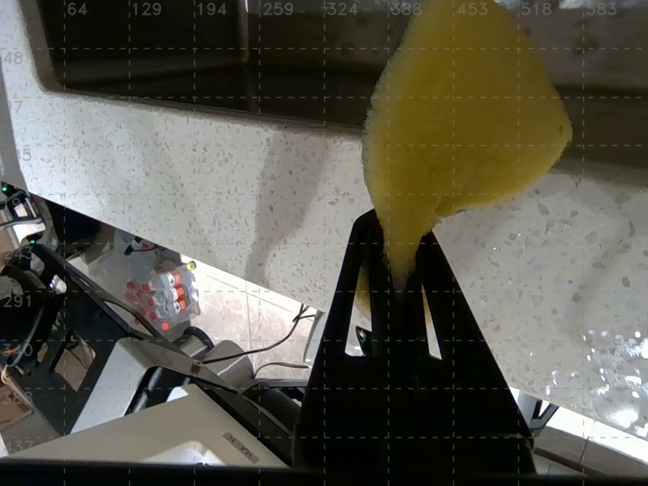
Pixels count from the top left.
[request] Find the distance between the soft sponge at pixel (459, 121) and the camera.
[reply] Around 10.1 cm
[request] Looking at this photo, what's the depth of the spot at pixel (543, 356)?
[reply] Around 17.7 cm
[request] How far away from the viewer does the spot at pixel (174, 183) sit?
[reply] Around 29.4 cm
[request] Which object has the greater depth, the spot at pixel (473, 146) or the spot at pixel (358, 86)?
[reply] The spot at pixel (358, 86)
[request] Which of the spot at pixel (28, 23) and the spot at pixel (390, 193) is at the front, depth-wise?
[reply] The spot at pixel (390, 193)
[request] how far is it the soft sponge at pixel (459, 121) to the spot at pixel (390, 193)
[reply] Around 2.4 cm
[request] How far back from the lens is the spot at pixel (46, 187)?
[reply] Around 41.7 cm
